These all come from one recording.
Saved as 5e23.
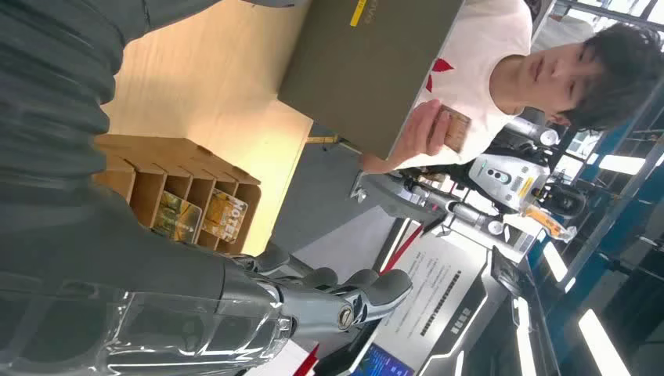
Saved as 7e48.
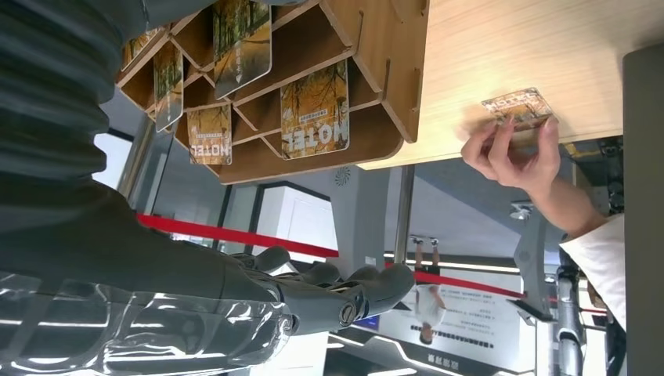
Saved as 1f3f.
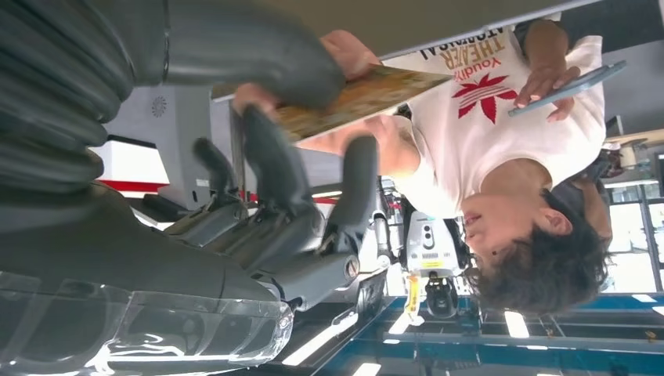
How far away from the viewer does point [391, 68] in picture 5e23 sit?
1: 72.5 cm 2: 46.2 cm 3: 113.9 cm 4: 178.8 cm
2: 46.2 cm
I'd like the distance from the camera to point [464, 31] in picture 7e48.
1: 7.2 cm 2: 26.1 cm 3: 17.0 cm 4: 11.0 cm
2: 26.1 cm
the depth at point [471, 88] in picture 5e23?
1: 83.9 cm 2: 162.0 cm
1: 83.9 cm
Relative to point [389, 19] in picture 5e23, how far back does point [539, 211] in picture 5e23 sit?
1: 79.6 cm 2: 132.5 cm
2: 132.5 cm
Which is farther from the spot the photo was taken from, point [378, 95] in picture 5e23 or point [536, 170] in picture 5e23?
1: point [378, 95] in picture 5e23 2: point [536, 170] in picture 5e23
2: point [536, 170] in picture 5e23
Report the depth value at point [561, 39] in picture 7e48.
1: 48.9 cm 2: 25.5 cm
2: 25.5 cm
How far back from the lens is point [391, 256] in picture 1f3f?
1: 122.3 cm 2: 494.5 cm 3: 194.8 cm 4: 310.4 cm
3: 194.8 cm
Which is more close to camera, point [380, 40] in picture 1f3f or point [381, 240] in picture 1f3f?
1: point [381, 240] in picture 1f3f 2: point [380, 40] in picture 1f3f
2: point [380, 40] in picture 1f3f
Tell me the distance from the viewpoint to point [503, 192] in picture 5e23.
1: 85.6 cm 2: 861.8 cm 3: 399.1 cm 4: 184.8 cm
4: 184.8 cm
